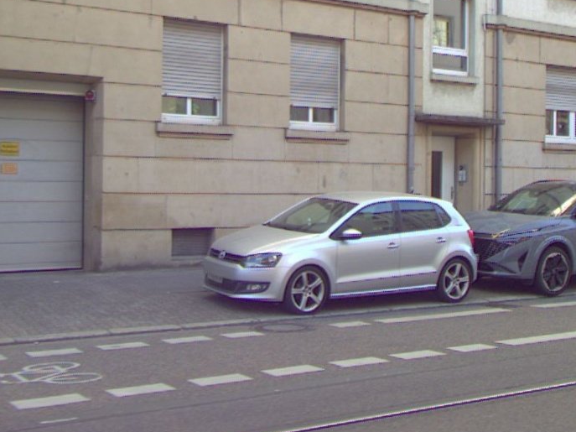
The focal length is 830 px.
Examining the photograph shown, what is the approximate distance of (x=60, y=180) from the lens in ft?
42.2

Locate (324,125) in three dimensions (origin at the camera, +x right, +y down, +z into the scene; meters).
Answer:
(0.64, -1.57, 14.81)

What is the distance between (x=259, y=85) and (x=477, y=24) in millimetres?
5505

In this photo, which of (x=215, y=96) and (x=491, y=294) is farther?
(x=215, y=96)

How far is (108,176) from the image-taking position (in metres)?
12.6

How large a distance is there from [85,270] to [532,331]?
21.4ft

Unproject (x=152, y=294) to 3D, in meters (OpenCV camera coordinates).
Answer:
(-1.70, 0.94, 10.28)

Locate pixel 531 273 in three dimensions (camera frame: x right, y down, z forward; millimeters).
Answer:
(3577, 805, 12411)

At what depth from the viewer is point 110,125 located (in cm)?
1258

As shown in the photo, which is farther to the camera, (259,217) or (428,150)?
(428,150)

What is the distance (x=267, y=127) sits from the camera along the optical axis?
14202mm

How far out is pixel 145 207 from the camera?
42.6 feet

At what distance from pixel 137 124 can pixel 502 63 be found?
8424 millimetres

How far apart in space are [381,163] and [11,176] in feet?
22.4

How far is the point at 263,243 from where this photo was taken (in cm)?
990

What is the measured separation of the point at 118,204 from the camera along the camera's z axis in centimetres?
1273

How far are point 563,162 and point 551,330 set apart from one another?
1068 centimetres

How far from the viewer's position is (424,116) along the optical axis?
641 inches

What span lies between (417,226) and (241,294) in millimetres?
2546

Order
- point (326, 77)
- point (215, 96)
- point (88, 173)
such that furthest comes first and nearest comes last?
1. point (326, 77)
2. point (215, 96)
3. point (88, 173)

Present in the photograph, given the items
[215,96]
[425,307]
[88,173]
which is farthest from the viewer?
[215,96]

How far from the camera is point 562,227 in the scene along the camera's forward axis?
12.7m
